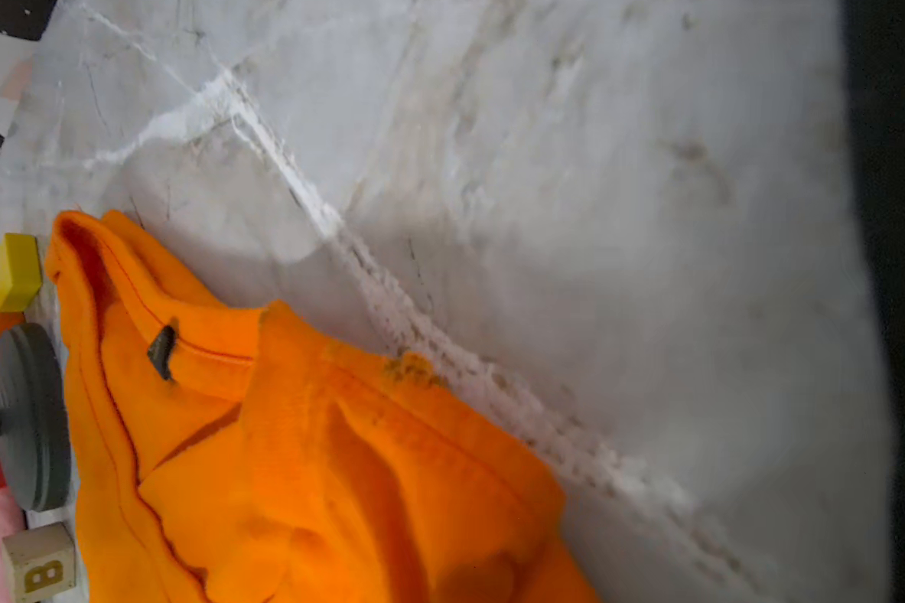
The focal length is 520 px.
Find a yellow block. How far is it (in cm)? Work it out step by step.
Pixel: (16, 261)
Opposite edges: (9, 233), (20, 311)
Size in the image = sqrt((20 - 9)^2 + (311 - 233)^2) = 79 px
Physical size: about 4.9 cm
Distance from the camera = focal length * physical size / size in the image = 520 * 4.9 / 79 = 32.3 cm
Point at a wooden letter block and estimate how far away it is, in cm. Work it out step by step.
Pixel: (41, 548)
Opposite edges: (32, 529), (49, 596)
Size in the image = sqrt((49 - 32)^2 + (596 - 529)^2) = 69 px
Physical size: about 4.0 cm
Distance from the camera = focal length * physical size / size in the image = 520 * 4.0 / 69 = 30.1 cm
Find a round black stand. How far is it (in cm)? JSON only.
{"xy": [21, 424], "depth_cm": 29.5}
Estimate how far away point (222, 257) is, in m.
0.162
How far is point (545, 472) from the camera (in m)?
0.088
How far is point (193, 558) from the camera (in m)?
0.157
